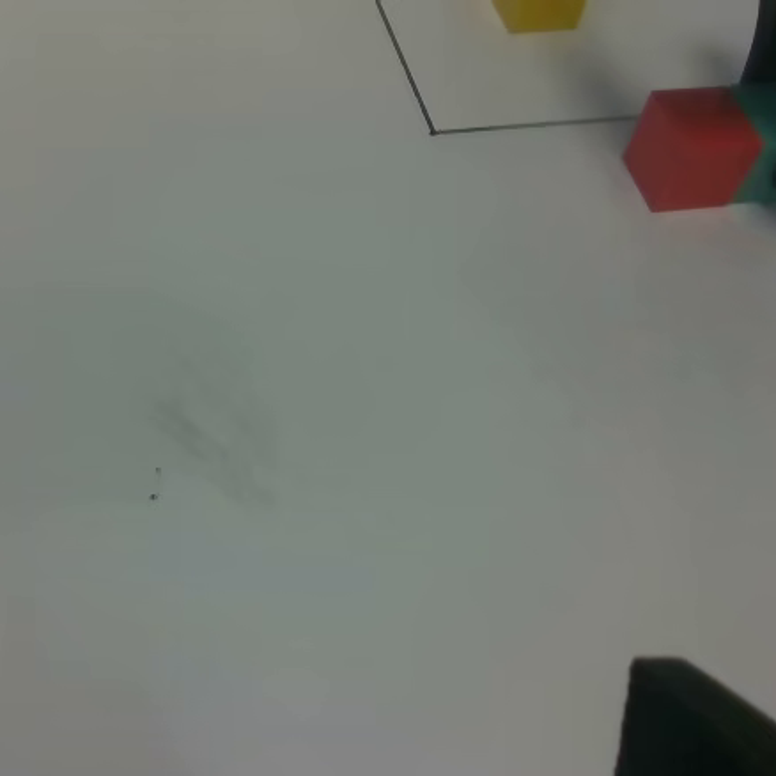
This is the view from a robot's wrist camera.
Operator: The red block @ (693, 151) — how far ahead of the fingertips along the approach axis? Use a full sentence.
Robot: Counting only the direction the gripper points, the red block @ (693, 151) is ahead of the jaw tips by 384 millimetres.
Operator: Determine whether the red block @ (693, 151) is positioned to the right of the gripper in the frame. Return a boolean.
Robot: True
